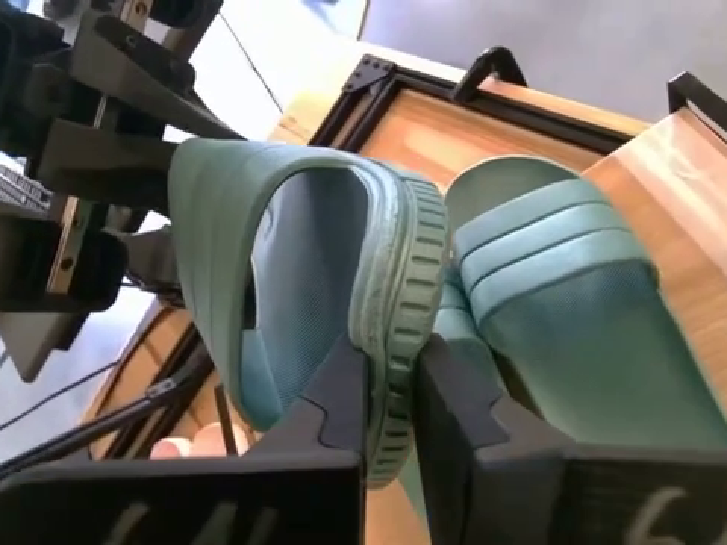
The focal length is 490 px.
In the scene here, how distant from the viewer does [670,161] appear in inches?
12.31

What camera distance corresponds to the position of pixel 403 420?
10.1cm

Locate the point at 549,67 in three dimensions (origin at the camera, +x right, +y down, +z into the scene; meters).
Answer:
(0.559, -0.619, 1.495)

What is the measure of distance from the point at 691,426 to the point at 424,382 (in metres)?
0.232

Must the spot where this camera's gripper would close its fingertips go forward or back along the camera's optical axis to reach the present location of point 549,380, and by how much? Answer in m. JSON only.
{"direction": "forward", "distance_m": 0.178}

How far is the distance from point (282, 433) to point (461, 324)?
238mm

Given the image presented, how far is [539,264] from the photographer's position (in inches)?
10.78

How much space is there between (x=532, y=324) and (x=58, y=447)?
57.8 cm

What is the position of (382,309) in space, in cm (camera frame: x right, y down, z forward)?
(0.4, 0.7, 9.7)

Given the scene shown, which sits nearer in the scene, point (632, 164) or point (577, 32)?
point (632, 164)

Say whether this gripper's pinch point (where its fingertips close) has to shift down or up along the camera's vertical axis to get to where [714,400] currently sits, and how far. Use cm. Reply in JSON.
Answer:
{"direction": "down", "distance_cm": 4.5}

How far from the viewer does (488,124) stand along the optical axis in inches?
22.11

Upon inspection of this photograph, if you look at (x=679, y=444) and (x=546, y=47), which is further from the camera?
(x=546, y=47)

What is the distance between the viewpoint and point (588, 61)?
4.697ft

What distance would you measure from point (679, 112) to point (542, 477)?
347 mm

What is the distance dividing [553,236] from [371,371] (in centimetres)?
21.4

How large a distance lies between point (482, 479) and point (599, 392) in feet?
0.802

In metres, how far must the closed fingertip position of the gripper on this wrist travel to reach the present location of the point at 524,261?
0.193

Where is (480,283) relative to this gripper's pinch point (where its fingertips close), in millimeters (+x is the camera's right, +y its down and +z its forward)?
(63, -12, 182)

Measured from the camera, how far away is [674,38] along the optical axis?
51.85 inches

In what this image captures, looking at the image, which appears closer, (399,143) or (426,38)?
(399,143)

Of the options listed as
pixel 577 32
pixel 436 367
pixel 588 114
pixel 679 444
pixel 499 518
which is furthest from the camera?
pixel 577 32

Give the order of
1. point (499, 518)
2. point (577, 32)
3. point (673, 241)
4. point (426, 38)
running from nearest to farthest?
1. point (499, 518)
2. point (673, 241)
3. point (577, 32)
4. point (426, 38)

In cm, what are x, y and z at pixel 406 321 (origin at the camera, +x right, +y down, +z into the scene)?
(0.9, 1.0, 9.8)

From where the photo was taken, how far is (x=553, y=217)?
0.943 ft

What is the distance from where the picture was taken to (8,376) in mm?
2716

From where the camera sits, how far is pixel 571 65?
1.453 metres
